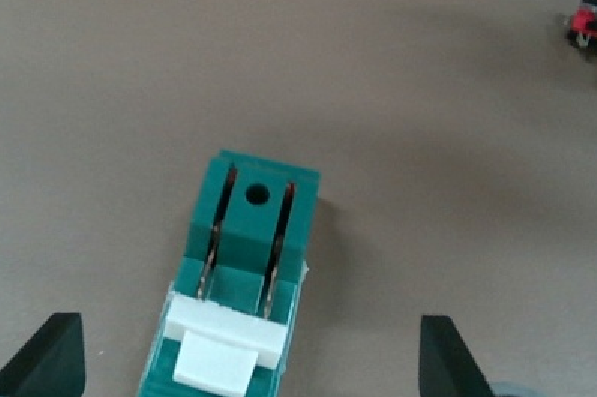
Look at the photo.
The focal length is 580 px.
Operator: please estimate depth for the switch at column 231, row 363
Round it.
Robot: about 17 centimetres
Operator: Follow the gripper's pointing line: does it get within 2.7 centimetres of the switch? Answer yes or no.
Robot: yes
